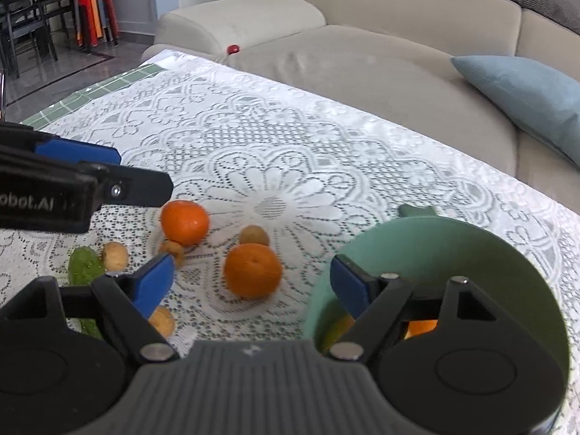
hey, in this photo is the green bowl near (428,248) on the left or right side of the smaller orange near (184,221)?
right
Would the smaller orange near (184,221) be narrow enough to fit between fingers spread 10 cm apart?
yes
